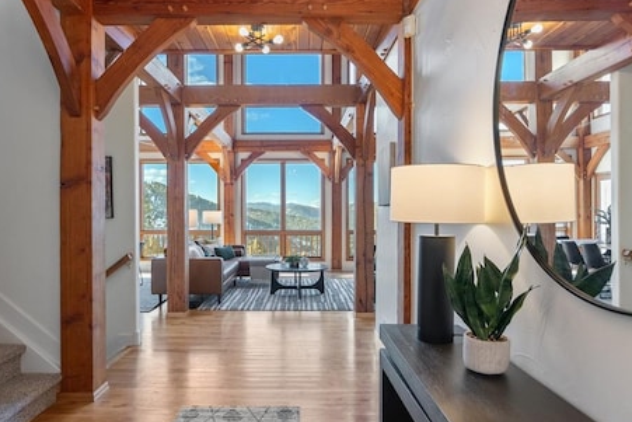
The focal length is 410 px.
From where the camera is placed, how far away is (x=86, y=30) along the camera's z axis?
2.86 metres

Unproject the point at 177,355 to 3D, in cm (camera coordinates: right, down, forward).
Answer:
(-129, 134, 371)

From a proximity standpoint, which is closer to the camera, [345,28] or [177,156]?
[345,28]

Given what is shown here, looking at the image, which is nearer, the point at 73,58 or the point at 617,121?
the point at 617,121

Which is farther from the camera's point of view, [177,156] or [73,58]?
[177,156]

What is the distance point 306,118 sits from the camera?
10.1 metres

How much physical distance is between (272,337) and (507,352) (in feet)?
10.5

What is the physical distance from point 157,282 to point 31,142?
3.59m

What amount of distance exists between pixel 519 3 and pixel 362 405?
96.0 inches

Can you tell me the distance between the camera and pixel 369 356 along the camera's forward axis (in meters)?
3.73

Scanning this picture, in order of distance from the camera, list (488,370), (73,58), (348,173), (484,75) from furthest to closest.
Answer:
(348,173) > (73,58) > (484,75) > (488,370)

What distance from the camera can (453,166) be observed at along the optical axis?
1720 millimetres

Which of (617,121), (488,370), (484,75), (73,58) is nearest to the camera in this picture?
(617,121)

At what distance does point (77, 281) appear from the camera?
279 centimetres

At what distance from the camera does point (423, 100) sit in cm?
270

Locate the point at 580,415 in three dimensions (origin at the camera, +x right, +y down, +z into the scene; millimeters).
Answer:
(729, 567, 1159)

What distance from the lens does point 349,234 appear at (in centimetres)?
1052

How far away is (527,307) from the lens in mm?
1510

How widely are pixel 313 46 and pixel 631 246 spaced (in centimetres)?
512

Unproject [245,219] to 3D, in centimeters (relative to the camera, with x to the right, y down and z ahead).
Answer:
(-187, 23, 1076)

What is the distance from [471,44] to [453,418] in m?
1.62

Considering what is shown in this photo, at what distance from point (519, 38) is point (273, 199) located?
9.51 m

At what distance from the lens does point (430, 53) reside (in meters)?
2.56
